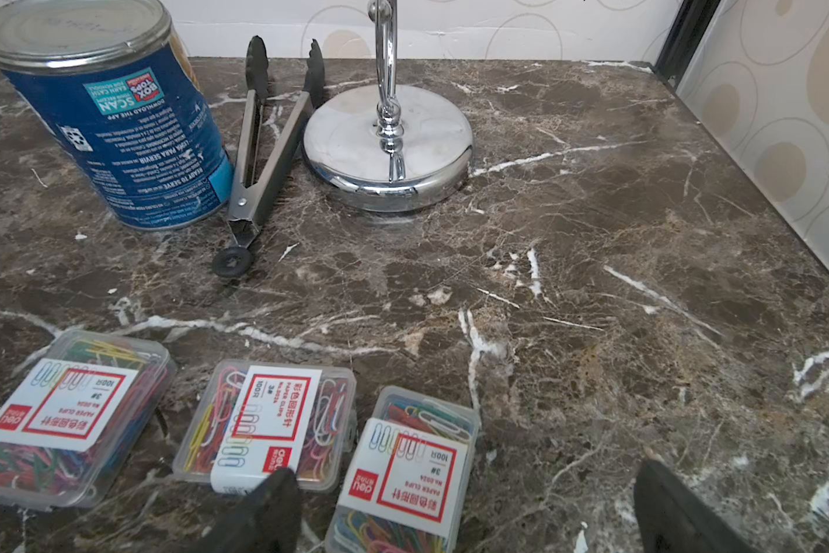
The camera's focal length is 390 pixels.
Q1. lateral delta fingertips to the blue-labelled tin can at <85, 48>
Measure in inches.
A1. Approximately 7.7 inches left.

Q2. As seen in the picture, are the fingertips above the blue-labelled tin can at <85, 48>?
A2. No.

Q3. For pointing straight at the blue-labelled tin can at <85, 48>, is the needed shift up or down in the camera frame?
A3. Up, in the image.

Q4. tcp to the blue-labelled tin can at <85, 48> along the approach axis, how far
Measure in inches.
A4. Around 6.2 inches forward.

